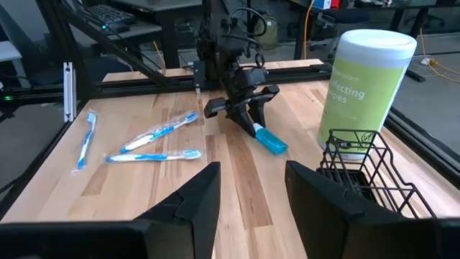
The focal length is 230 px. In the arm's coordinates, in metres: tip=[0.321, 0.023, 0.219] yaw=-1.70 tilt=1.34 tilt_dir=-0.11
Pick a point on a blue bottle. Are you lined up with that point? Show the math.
Blue bottle: at (267, 139)
Spot straight below the gripper: below the picture
Error right in the picture: about 0.043 m
Error up in the picture: about 0.302 m
Picture right, in the arm's axes = (cos(yaw), sin(yaw)) = (cos(-1.70), sin(-1.70)) = (-0.129, -0.992)
Picture up, in the arm's axes = (-sin(yaw), cos(yaw)) = (0.992, -0.129)
Move = error right * picture right + error up * picture up = 0.043 * (-0.129, -0.992) + 0.302 * (0.992, -0.129) = (0.294, -0.082) m
Goal = tip + move = (0.321, 0.023) + (0.294, -0.082) = (0.615, -0.059) m
Distance to move = sqrt(0.294^2 + (-0.082)^2) = 0.305 m
Lined up (within 0.02 m)? 0.305 >= 0.02, so no
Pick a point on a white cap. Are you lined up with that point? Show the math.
White cap: at (256, 125)
Spot straight below the gripper: below the picture
Error right in the picture: about 0.023 m
Error up in the picture: about 0.343 m
Picture right, in the arm's axes = (cos(yaw), sin(yaw)) = (cos(-1.70), sin(-1.70)) = (-0.129, -0.992)
Picture up, in the arm's axes = (-sin(yaw), cos(yaw)) = (0.992, -0.129)
Move = error right * picture right + error up * picture up = 0.023 * (-0.129, -0.992) + 0.343 * (0.992, -0.129) = (0.337, -0.067) m
Goal = tip + move = (0.321, 0.023) + (0.337, -0.067) = (0.658, -0.044) m
Distance to move = sqrt(0.337^2 + (-0.067)^2) = 0.344 m
Lined up (within 0.02 m)? 0.344 >= 0.02, so no
